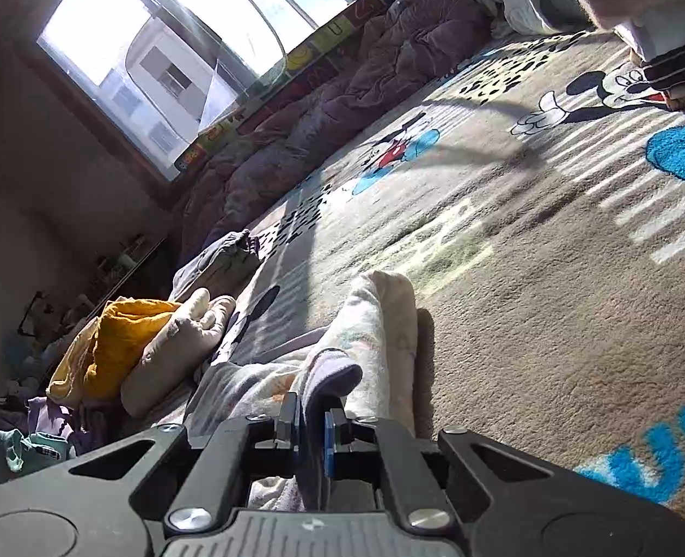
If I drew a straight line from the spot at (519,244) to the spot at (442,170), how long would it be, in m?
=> Roughly 0.230 m.
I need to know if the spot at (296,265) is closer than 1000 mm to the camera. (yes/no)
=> Yes.
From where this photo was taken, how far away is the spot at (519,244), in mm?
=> Roughly 259 mm.
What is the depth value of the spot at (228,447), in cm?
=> Roughly 7.9 cm.
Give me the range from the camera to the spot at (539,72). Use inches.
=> Roughly 20.3 in.
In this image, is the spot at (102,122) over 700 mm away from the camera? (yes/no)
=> Yes.
